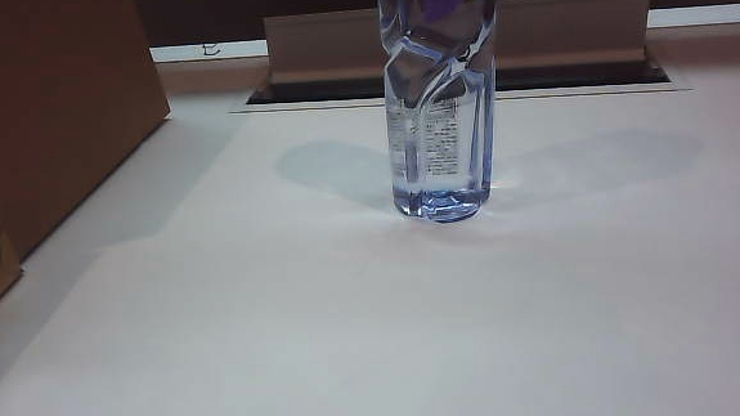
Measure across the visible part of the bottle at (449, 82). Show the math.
Real size ~ 6.1 cm
Opposite edges: (384, 82), (494, 82)
Size in pixels = 494 - 384 = 110 px
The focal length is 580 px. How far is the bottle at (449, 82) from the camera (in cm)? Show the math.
Depth = focal length * real size / size in pixels = 580 * 6.1 / 110 = 32.2 cm
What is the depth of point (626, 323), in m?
0.277
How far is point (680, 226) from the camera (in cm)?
33.2
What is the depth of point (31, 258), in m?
0.389
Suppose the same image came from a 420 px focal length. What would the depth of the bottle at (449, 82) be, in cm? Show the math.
Depth = focal length * real size / size in pixels = 420 * 6.1 / 110 = 23.3 cm
